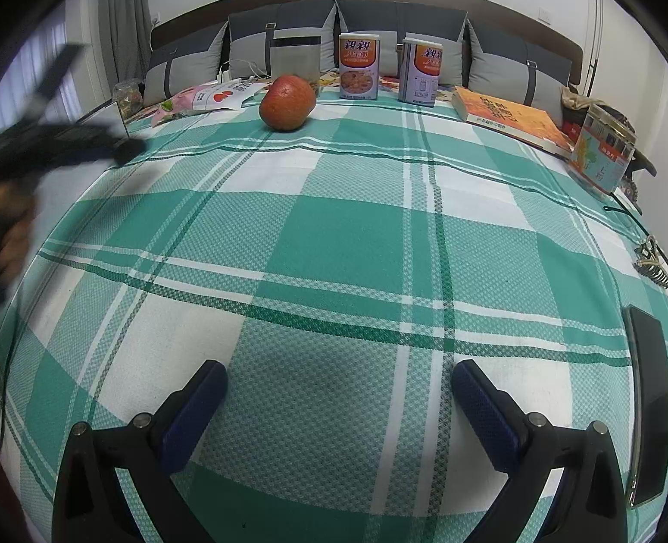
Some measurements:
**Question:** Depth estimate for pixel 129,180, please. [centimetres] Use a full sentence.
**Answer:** Pixel 129,180 has a depth from the camera of 24.0 centimetres.

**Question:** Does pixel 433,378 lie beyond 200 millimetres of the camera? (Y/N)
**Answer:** N

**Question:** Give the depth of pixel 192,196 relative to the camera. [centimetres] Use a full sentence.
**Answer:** In camera coordinates, pixel 192,196 has a depth of 19.5 centimetres.

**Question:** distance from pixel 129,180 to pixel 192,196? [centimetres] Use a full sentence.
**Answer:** Going straight from pixel 129,180 to pixel 192,196 covers 14.7 centimetres.

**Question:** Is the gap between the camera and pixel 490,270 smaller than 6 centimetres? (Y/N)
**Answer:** N

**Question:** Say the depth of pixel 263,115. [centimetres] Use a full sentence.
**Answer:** The range from the camera to pixel 263,115 is 25.3 centimetres.

